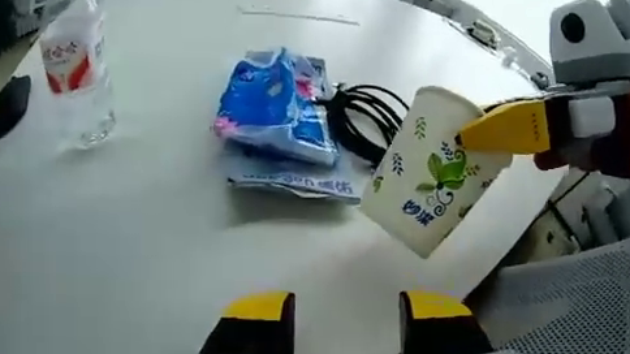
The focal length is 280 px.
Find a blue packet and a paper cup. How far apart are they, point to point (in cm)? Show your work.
Blue packet: pixel (268, 111), depth: about 22.9 cm
Paper cup: pixel (427, 182), depth: about 14.2 cm
Gap in the image plane: about 12.6 cm
Depth gap = 22.9 - 14.2 = 8.7 cm
Distance = sqrt(gap in the image plane^2 + depth gap^2) = sqrt(12.6^2 + 8.7^2) = 15.3 cm
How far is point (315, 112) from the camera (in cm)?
27.1
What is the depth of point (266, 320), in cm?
8.4
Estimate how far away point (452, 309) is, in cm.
8.6
